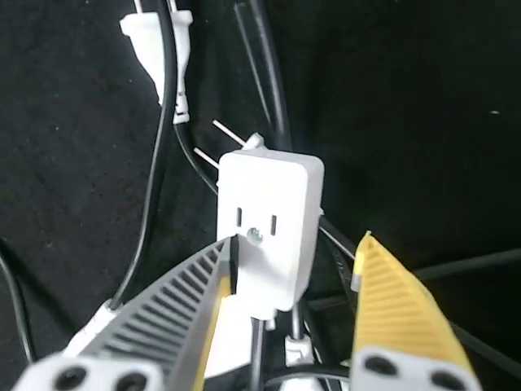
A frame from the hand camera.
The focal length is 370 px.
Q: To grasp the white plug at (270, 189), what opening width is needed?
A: Probably around 3.1 cm.
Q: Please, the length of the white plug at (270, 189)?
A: Around 5.4 cm, longest side.
